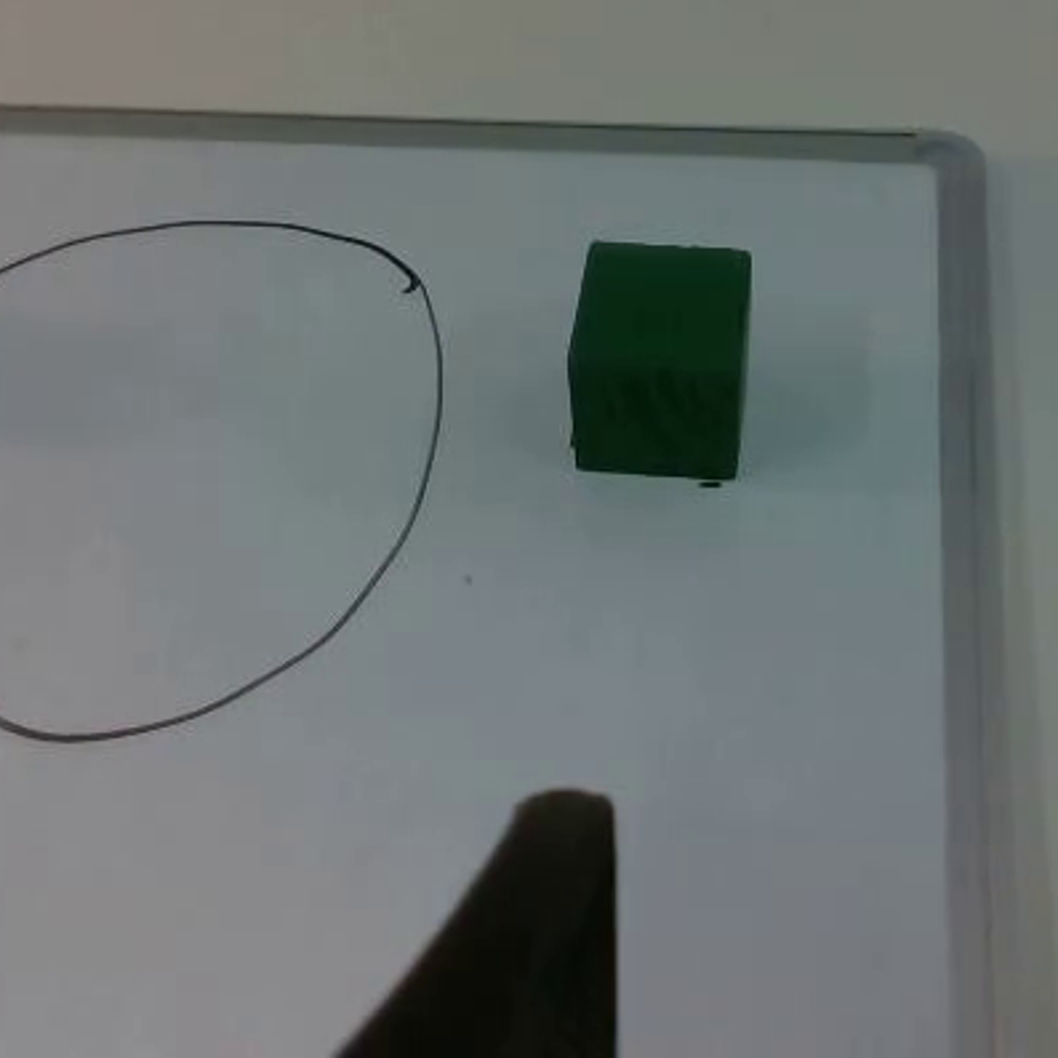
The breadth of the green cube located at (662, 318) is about 49 mm.
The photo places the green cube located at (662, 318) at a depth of 460 mm.
